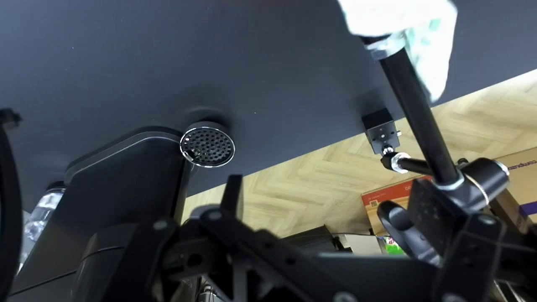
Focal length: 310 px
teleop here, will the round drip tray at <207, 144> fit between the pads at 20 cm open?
Yes.
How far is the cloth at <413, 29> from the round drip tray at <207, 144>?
~36.7 cm.
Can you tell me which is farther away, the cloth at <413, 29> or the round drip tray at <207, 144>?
The round drip tray.
